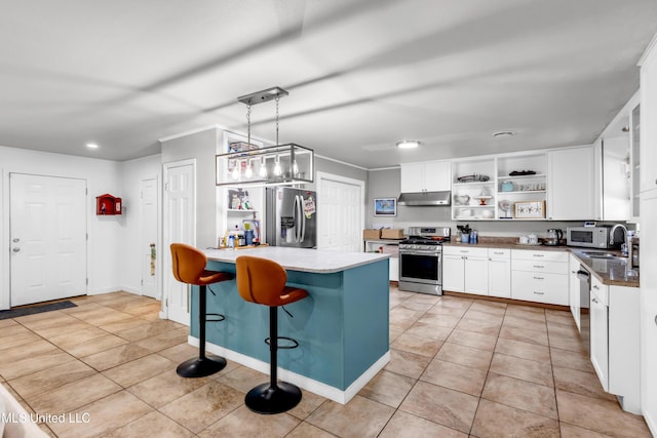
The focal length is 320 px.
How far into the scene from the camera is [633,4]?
168 cm

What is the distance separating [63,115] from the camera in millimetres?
3387

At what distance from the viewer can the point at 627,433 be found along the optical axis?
80.5 inches

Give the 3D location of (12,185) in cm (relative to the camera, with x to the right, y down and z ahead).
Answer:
(-471, -51, 483)

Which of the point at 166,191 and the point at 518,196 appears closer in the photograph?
the point at 166,191

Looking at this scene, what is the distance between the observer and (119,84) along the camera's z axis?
2633 millimetres

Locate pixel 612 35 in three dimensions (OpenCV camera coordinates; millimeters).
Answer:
(1711, -1108, 1953)

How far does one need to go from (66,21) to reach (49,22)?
0.32ft

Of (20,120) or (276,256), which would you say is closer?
(276,256)

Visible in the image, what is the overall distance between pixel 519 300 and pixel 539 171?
2.14 meters

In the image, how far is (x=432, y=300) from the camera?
17.4 feet

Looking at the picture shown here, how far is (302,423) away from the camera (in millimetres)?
2143

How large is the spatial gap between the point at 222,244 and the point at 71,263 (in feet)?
11.9

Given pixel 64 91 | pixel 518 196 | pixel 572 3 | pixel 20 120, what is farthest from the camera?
pixel 518 196

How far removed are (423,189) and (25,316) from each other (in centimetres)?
648

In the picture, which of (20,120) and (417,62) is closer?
(417,62)

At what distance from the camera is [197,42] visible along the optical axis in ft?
6.61

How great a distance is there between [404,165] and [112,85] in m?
4.86

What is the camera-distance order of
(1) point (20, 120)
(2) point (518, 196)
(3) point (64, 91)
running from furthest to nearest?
(2) point (518, 196), (1) point (20, 120), (3) point (64, 91)

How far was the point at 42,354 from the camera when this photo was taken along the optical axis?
10.6 ft

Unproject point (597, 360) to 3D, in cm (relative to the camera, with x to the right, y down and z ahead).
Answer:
(220, 116, 264)

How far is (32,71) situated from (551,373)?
15.8 ft

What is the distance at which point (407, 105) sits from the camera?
3109 millimetres
